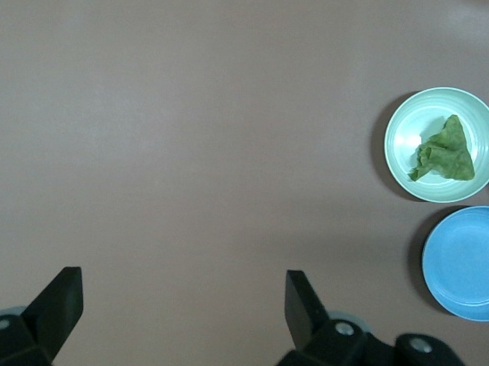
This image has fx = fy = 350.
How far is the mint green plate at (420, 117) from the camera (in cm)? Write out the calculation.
Actual size ~ 19.6 cm
Edge pixels: (436, 88), (436, 201)
Apparent size = 201 - 88 = 113 px
Depth = focal length * actual size / apparent size = 350 * 19.6 / 113 = 60.7 cm
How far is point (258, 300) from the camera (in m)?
0.617
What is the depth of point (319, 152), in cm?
61.4
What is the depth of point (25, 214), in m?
0.627
